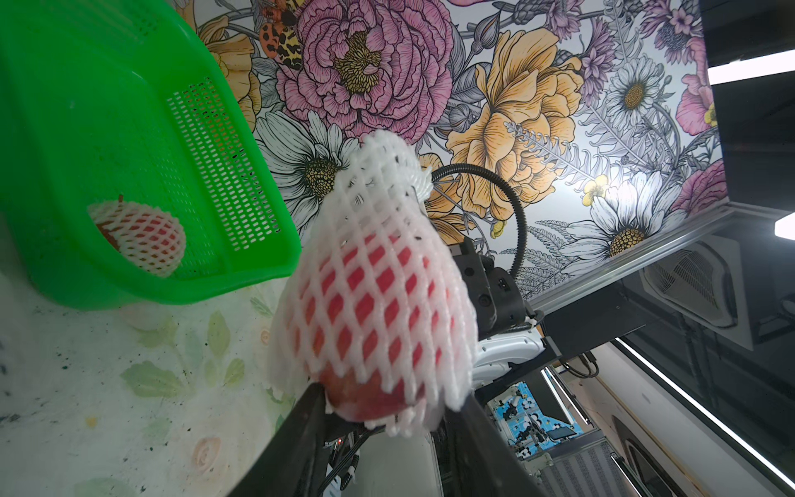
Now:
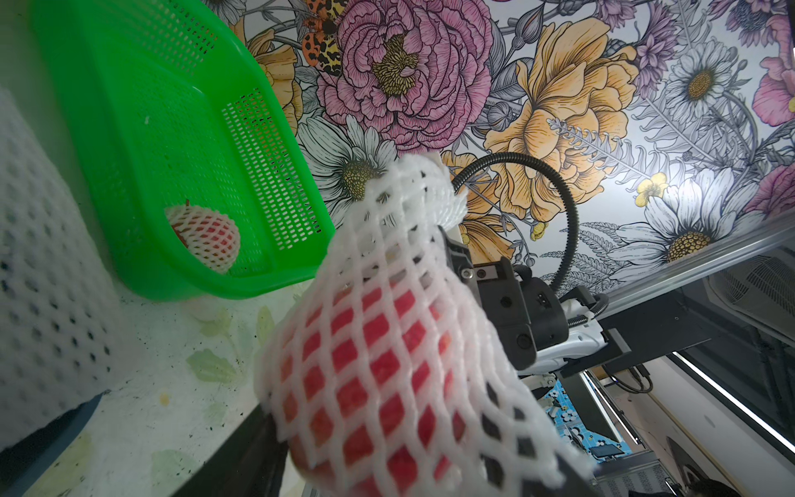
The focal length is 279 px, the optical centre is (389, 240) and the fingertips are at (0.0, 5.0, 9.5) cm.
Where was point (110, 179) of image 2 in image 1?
[19, 171]
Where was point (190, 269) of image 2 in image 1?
[122, 272]
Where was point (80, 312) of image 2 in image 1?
out of view
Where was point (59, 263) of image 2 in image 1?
out of view
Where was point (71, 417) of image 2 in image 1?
out of view
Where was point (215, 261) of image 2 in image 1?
[154, 264]
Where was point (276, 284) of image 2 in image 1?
[231, 285]
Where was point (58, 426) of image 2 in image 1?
out of view
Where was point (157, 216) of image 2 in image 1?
[78, 213]
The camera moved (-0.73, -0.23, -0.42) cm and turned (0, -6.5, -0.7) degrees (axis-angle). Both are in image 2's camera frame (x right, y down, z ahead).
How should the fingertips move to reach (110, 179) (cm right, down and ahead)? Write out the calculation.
In image 1: (19, 171)
Lens distortion: small, but non-square pixels can throw off triangulation
Depth: about 21.4 cm
Right of the camera: about -21.4 cm
Down from the camera: about -4.4 cm
Offset = (right, down, depth) - fingertips = (-21.4, -4.4, 21.4) - (0.0, 5.0, 9.5) = (-21.4, -9.4, 11.9) cm
Between the fingers? no
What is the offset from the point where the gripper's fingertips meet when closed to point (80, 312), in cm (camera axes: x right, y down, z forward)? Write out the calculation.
In image 1: out of view, so can't triangulate
Depth: about 12.7 cm
Right of the camera: about -14.1 cm
Down from the camera: about 3.1 cm
Offset = (right, down, depth) - fingertips = (-14.1, 3.1, 12.7) - (0.0, 5.0, 9.5) = (-14.1, -1.9, 3.2) cm
Between the fingers? no
